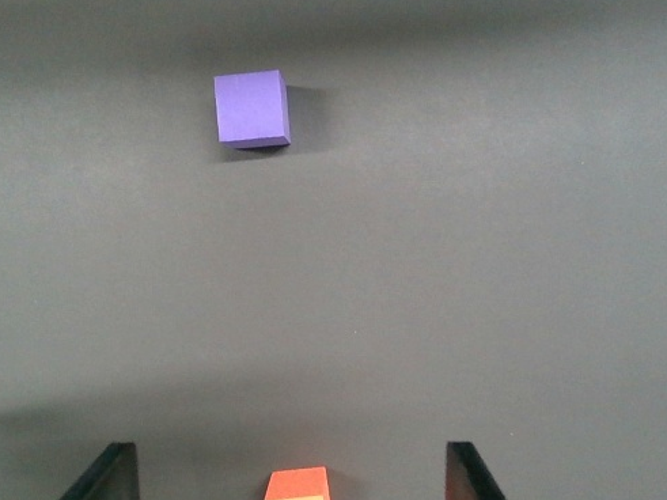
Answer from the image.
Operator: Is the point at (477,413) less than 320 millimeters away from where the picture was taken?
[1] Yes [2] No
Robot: 2
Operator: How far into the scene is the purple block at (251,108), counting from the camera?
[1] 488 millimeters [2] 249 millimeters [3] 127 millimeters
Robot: 1
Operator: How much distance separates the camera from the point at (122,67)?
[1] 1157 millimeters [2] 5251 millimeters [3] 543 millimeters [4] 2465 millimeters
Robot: 3
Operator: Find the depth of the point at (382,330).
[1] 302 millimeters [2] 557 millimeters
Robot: 2
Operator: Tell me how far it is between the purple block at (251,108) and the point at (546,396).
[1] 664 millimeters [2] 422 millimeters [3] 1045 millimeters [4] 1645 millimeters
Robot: 2
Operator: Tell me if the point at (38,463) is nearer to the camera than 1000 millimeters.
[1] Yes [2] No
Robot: 1
